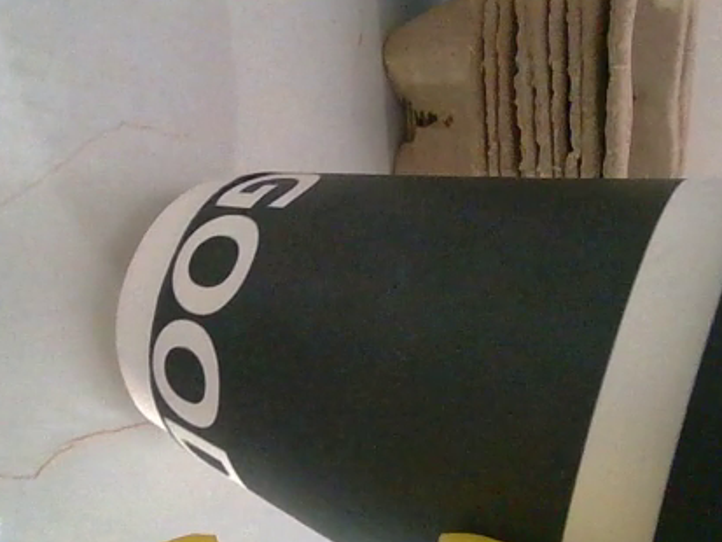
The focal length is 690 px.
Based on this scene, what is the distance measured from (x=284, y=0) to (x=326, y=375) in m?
0.125

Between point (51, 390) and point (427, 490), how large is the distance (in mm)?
83

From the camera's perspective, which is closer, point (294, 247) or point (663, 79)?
point (294, 247)

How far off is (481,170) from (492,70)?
0.028 m

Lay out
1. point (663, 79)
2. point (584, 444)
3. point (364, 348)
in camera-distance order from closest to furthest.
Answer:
point (584, 444) < point (364, 348) < point (663, 79)

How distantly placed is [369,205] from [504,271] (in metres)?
0.032

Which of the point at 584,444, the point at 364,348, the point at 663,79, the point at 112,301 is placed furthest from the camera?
the point at 663,79

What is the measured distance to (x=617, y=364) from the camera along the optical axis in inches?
3.21

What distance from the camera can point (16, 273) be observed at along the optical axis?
126mm

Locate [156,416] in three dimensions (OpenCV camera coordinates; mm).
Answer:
(-43, 31, 141)

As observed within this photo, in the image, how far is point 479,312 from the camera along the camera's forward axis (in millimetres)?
93

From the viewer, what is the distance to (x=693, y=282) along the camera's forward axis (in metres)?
0.083

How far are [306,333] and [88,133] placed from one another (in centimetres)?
6.8

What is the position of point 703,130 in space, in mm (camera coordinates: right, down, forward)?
(307, -125, 642)

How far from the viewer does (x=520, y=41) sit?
0.191m

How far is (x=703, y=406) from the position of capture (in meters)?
0.076

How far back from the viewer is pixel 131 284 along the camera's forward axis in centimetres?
13.9

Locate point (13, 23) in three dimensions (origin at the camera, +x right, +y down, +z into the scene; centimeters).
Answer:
(-6.3, -4.5, 12.3)

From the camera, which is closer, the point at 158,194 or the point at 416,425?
the point at 416,425

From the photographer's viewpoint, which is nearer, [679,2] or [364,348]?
[364,348]

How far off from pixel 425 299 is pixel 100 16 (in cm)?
9.3

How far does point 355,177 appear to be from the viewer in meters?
0.132

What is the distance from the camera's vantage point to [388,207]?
0.115 meters
